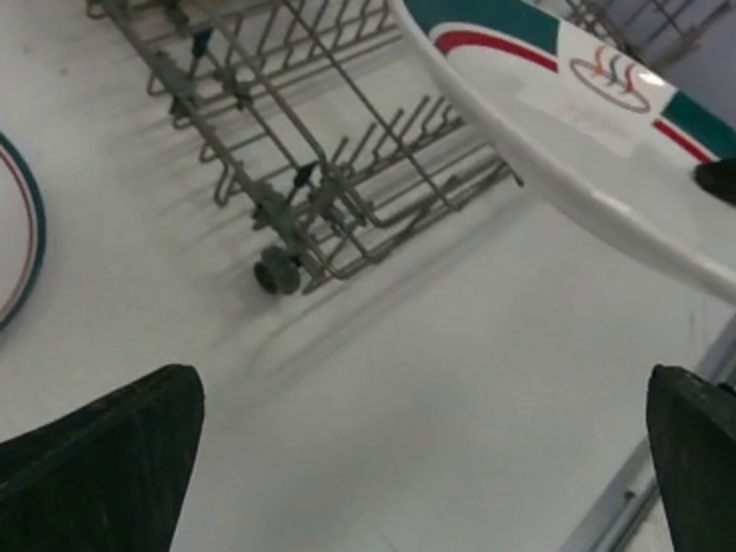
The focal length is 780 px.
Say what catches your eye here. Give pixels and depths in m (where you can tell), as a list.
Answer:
- grey wire rack [347,147]
- held plate [627,147]: 0.307 m

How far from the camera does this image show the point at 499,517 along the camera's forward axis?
0.548 m

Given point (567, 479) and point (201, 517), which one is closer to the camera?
point (201, 517)

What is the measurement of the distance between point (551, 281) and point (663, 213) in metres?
0.395

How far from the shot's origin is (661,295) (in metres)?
0.700

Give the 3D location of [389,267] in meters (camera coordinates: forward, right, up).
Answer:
(0.602, 0.017, 0.007)

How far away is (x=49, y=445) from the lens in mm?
105

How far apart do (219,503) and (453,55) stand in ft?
1.076

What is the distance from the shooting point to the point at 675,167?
312 millimetres

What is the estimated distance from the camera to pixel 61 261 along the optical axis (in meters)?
0.509

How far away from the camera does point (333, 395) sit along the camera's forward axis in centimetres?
54.1

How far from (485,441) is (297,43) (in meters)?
0.344

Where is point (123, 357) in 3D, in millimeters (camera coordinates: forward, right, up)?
(498, -150, -50)

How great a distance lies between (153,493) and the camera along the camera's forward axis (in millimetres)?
129

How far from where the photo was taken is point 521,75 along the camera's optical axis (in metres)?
0.295

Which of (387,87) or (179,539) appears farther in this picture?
(387,87)

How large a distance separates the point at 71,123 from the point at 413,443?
319 millimetres

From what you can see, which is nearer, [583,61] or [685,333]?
[583,61]
